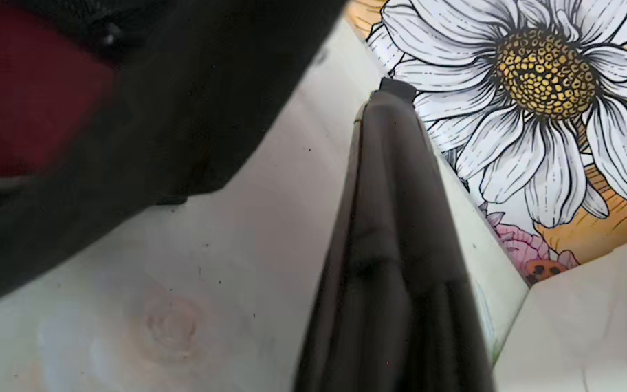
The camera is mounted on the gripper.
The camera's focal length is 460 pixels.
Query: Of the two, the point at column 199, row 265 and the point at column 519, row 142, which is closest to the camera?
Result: point at column 199, row 265
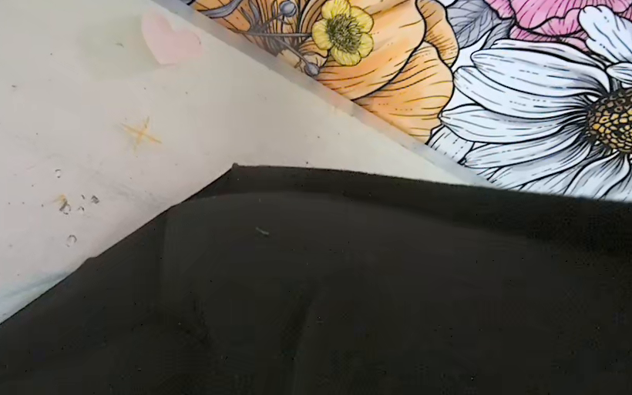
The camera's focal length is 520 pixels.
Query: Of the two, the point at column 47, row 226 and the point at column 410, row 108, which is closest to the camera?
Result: point at column 47, row 226
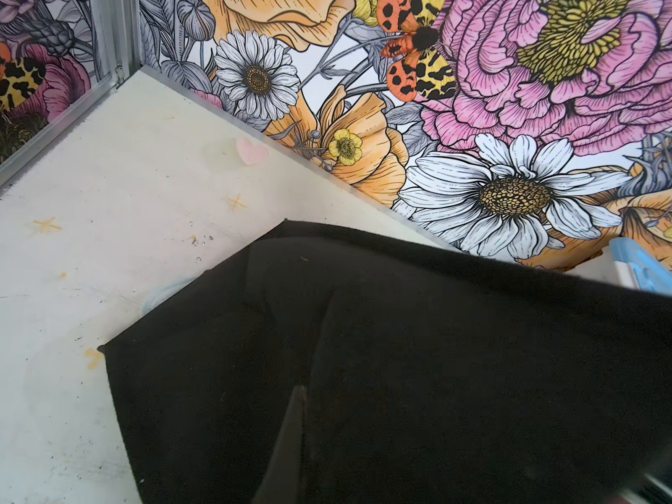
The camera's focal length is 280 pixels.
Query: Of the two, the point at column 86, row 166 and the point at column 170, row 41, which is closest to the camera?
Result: point at column 86, row 166
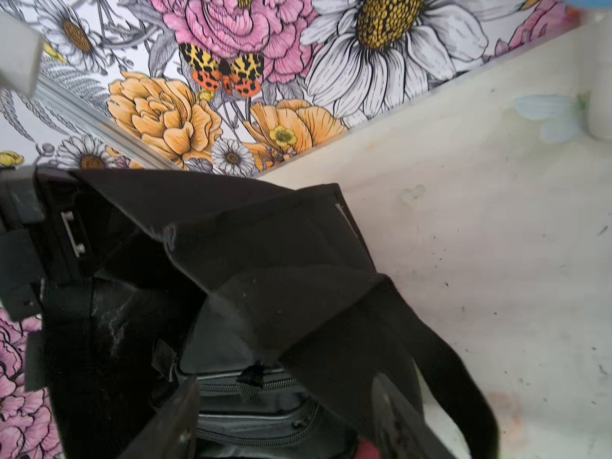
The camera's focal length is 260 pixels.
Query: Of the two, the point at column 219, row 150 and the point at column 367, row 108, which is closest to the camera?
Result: point at column 367, row 108
